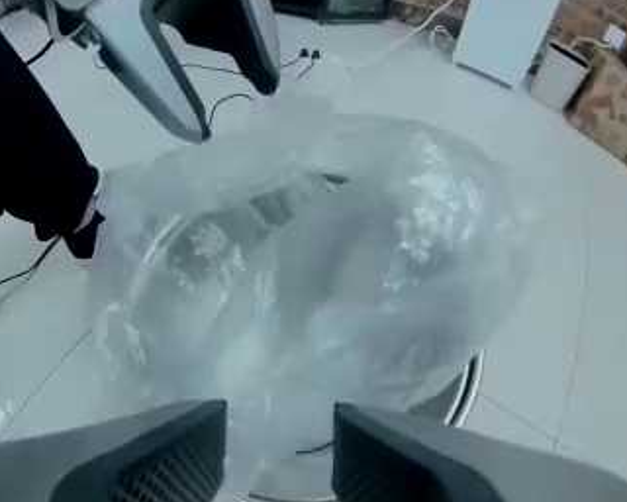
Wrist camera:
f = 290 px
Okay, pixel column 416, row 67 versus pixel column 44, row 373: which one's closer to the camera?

pixel column 44, row 373

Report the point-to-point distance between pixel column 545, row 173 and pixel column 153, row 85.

around 101.2 centimeters

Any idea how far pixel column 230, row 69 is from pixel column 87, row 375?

around 102.6 centimeters

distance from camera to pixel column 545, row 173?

around 76.3 centimeters

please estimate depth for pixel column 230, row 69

around 93.6 centimeters

